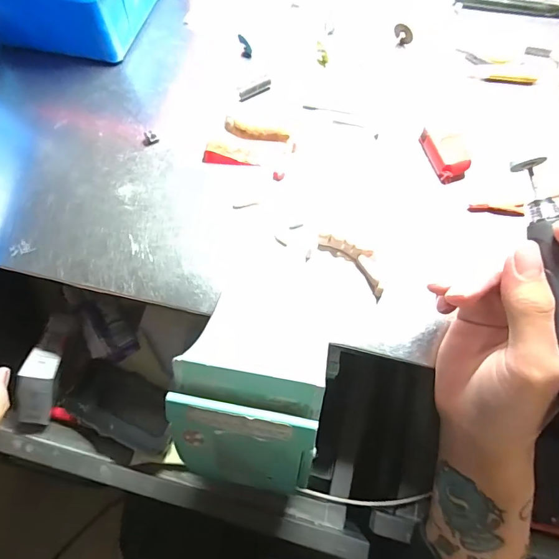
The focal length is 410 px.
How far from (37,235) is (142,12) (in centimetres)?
22.6

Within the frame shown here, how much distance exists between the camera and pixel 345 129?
328mm

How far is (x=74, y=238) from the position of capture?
30.3 centimetres

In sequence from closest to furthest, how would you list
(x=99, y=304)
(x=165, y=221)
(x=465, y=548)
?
(x=465, y=548) → (x=165, y=221) → (x=99, y=304)

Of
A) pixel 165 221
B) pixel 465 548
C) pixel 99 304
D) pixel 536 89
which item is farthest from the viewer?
pixel 99 304

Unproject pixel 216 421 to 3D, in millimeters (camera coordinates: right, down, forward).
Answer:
(-31, 69, 200)

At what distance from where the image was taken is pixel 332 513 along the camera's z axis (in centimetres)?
33.2

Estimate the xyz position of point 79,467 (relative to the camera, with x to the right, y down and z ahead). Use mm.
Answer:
(-164, 155, 338)

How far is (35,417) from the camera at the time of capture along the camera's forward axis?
0.343 metres

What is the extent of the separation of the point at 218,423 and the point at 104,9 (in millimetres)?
320

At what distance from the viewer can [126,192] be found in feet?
1.026

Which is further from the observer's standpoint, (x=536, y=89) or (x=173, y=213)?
(x=536, y=89)

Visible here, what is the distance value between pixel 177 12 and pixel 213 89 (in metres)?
0.111

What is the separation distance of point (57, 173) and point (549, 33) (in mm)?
432

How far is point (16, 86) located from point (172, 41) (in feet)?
0.467

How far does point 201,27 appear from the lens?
1.246 ft

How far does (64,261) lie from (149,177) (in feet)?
0.290

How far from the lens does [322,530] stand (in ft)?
1.036

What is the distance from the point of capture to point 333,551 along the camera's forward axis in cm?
30.7

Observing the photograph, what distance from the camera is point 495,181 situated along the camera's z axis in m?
0.298

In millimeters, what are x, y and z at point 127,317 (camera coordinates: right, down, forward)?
(-153, 38, 415)

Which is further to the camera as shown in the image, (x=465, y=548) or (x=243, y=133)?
(x=243, y=133)

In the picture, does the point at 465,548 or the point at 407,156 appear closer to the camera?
the point at 465,548
